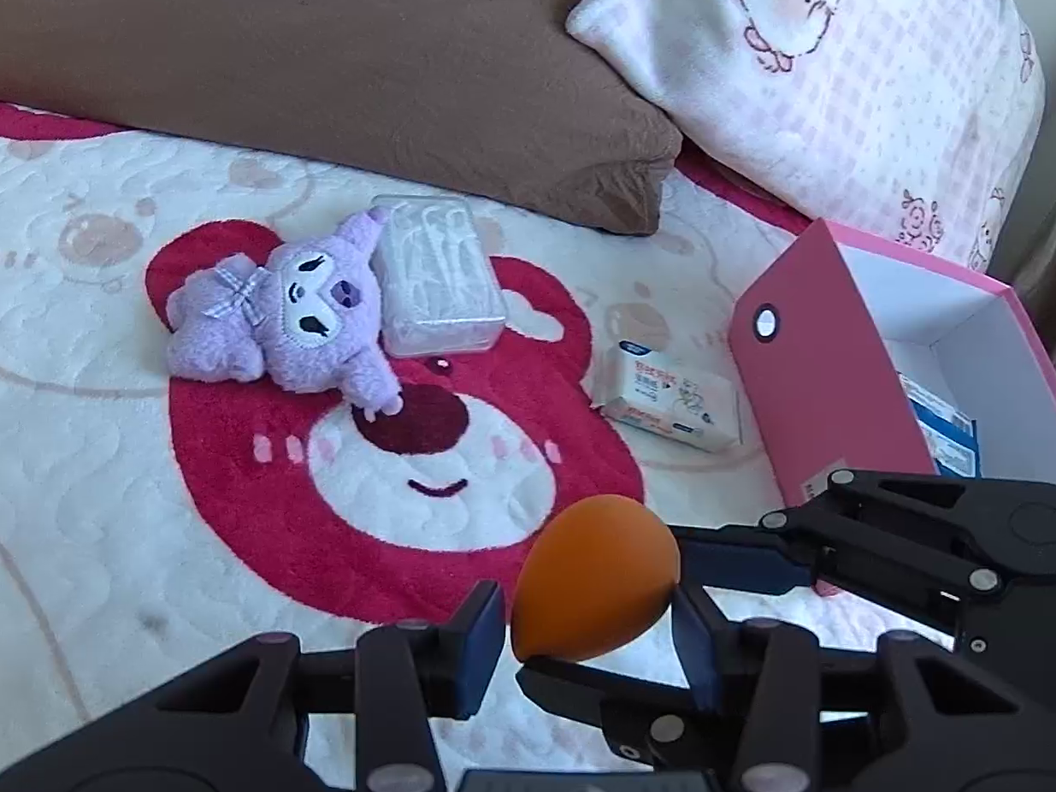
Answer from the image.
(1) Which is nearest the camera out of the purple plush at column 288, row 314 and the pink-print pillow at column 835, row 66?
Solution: Should be the purple plush.
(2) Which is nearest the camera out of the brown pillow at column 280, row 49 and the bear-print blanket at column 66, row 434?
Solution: Should be the bear-print blanket.
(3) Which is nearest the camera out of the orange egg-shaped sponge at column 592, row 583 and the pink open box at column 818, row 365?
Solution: Should be the orange egg-shaped sponge.
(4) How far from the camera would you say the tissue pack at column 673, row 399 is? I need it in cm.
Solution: 35 centimetres, roughly.
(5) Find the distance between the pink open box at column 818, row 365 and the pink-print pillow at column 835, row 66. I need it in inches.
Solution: I get 10 inches.
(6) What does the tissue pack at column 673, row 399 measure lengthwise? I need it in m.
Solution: Estimated 0.09 metres.
